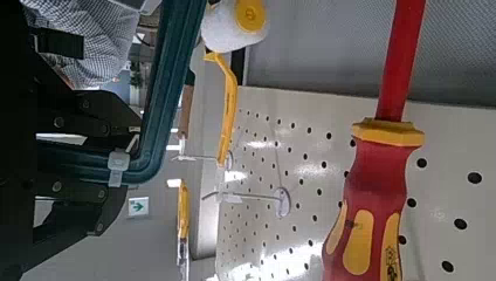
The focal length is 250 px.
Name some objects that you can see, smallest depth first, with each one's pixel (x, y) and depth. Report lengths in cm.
- red and yellow screwdriver: [362, 244]; 10.0 cm
- white paint roller: [228, 26]; 20.0 cm
- yellow handled tool: [231, 87]; 24.6 cm
- metal pegboard hook: [281, 197]; 31.0 cm
- yellow handled tool: [183, 194]; 41.6 cm

